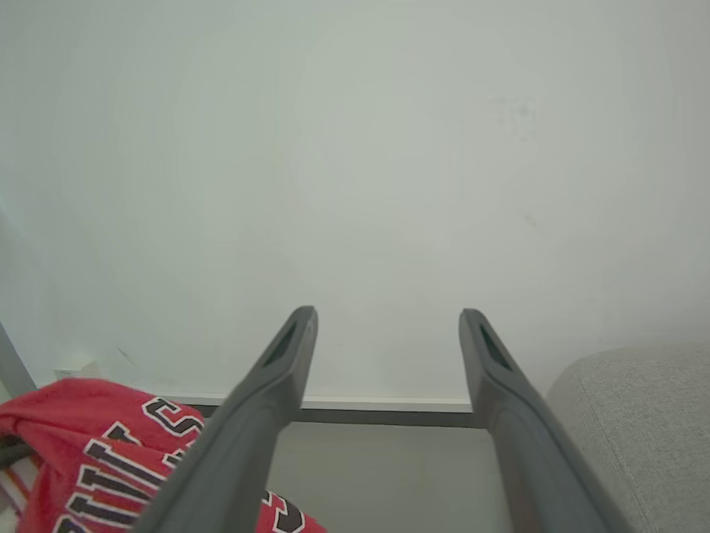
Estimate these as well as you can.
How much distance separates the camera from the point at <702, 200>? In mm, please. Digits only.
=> 478
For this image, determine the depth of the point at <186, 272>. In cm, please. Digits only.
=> 75.0
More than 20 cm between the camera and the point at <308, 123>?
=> yes
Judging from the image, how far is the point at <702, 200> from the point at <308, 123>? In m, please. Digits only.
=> 0.612
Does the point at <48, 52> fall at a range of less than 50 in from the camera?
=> yes
